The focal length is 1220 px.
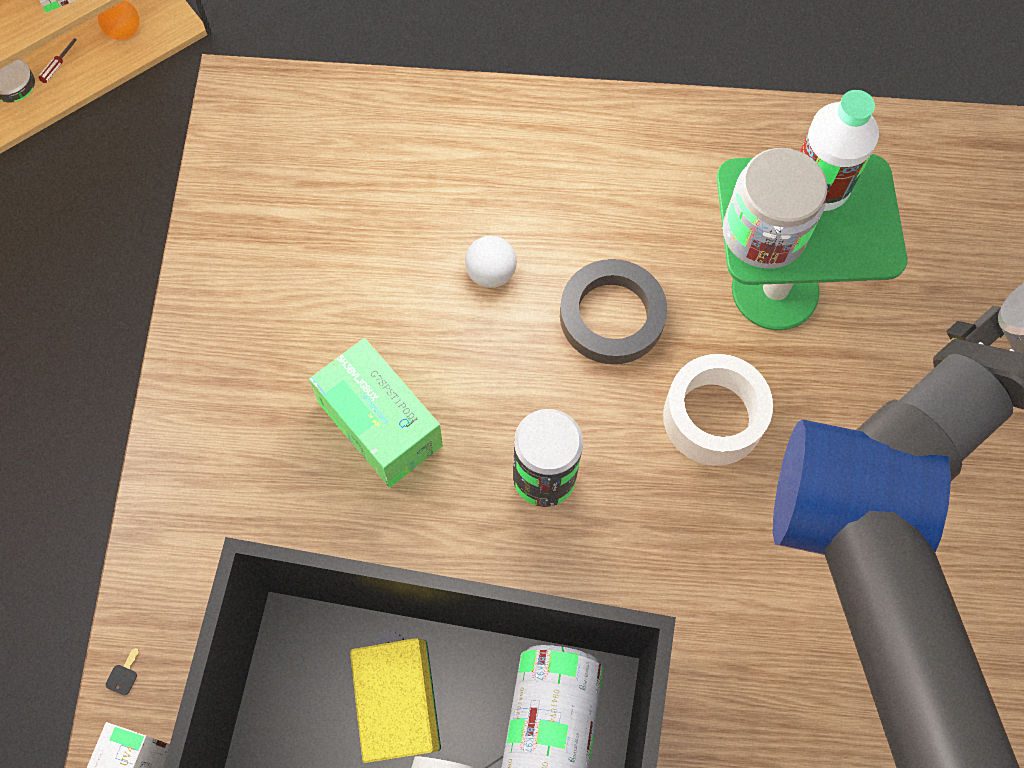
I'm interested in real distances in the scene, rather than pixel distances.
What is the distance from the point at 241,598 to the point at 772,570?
528 mm

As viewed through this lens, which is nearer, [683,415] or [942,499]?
[942,499]

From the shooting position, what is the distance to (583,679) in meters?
1.068

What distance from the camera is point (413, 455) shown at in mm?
1238

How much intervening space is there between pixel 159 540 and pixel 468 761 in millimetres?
385

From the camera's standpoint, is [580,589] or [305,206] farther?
[305,206]

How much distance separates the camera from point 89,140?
7.644 feet

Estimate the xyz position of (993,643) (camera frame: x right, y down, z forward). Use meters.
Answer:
(0.480, 0.259, 1.216)

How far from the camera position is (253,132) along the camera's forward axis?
142.3cm

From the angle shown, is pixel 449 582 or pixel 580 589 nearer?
pixel 449 582

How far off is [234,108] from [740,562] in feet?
2.554

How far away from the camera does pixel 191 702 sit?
102.2 cm

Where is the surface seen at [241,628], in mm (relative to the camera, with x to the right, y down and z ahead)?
(-252, 228, 1137)

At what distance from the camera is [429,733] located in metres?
1.127

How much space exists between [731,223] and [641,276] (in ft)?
0.657

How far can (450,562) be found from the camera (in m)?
1.240

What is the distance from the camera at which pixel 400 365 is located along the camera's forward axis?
51.89 inches
